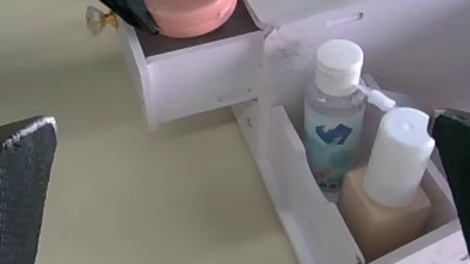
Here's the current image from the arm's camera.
**Question:** If you ran np.flipud on the photo, which side would the beige bottle at (383,202) appear on, right or left?
**Answer:** right

**Question:** If the beige bottle at (383,202) gets towed away from the middle of the image, which side goes first, right or left?
**Answer:** right

